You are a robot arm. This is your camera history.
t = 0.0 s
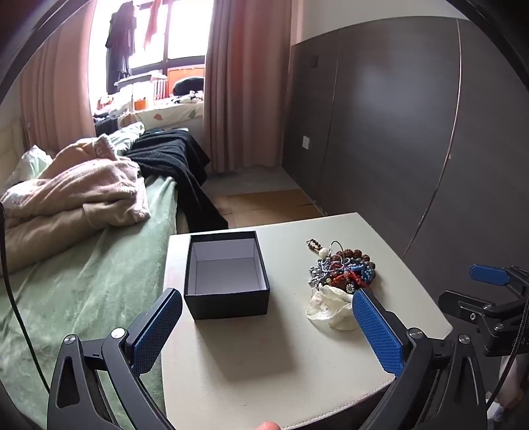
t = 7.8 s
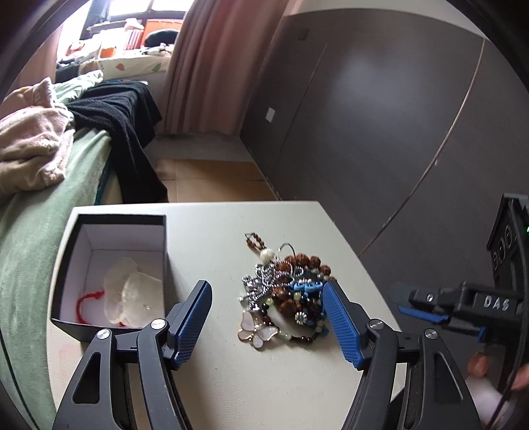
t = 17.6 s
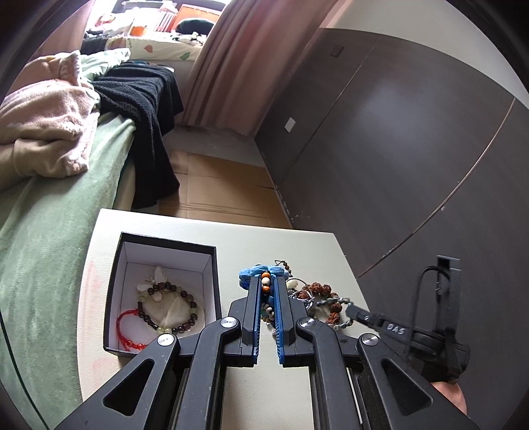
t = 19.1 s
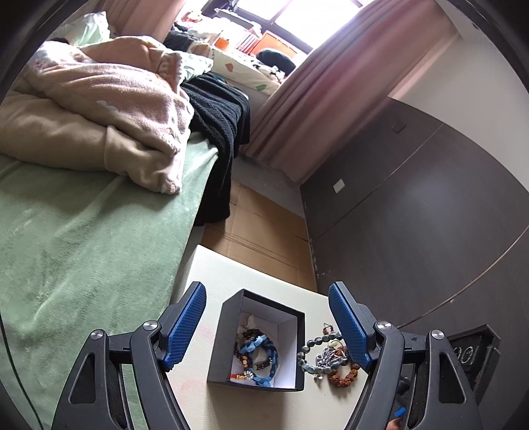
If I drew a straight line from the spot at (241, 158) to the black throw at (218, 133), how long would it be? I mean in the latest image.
about 1.03 metres
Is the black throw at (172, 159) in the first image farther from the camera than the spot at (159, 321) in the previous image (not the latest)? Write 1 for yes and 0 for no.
1
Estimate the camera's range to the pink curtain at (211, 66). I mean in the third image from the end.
about 1.04 metres
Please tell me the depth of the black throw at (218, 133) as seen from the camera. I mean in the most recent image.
about 0.54 metres
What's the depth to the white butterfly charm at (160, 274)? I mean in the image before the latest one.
about 0.21 metres
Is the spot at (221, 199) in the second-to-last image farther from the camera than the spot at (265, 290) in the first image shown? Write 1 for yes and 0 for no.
1
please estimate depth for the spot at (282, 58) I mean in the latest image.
about 1.17 metres
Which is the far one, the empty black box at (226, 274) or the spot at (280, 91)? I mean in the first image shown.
the spot at (280, 91)
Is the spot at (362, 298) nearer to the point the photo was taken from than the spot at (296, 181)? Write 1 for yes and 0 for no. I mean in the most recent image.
1
